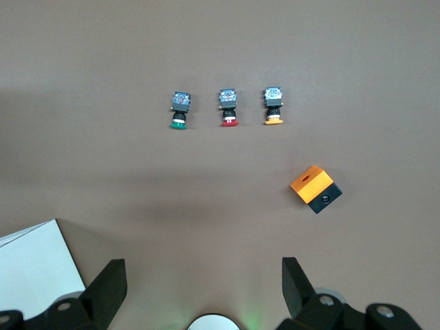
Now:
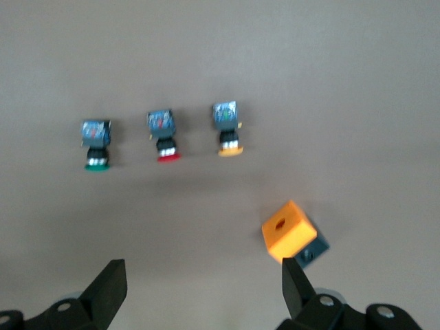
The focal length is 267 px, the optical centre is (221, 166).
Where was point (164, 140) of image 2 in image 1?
[229, 110]
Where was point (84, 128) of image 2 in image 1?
[175, 97]
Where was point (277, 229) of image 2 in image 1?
[303, 181]
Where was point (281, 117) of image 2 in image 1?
[310, 102]
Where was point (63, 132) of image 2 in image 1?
[157, 101]
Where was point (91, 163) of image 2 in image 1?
[174, 123]
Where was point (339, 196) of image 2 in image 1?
[349, 164]
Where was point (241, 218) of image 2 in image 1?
[276, 176]
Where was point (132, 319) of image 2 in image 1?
[180, 257]
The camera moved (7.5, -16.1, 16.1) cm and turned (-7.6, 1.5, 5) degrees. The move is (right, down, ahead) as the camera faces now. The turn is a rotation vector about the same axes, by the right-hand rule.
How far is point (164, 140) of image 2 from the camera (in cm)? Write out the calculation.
Match in image 1: (229, 110)
Lens distortion: small
Without the rotation = (229, 110) rotated by (7.6, -1.5, -5) degrees = (215, 72)
Parallax in y = 72 - 140 = -68 px
Pixels from centre = 72 - 166 = -94 px
Depth = (focal length · move down - pixels from centre · move ahead) / parallax = (267 · (-16.1) - (-94) · 16.1) / (-68) = (-4298.7 - (-1513.4)) / (-68) = -2785.3 / (-68) = 41.0 cm
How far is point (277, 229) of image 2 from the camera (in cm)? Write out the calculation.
Match in image 1: (303, 181)
Lens distortion: small
Without the rotation = (303, 181) rotated by (7.6, -1.5, -5) degrees = (295, 139)
Parallax in y = 139 - 229 = -90 px
Pixels from centre = 139 - 166 = -27 px
Depth = (focal length · move down - pixels from centre · move ahead) / parallax = (267 · (-16.1) - (-27) · 16.1) / (-90) = (-4298.7 - (-434.7)) / (-90) = -3864 / (-90) = 42.9 cm
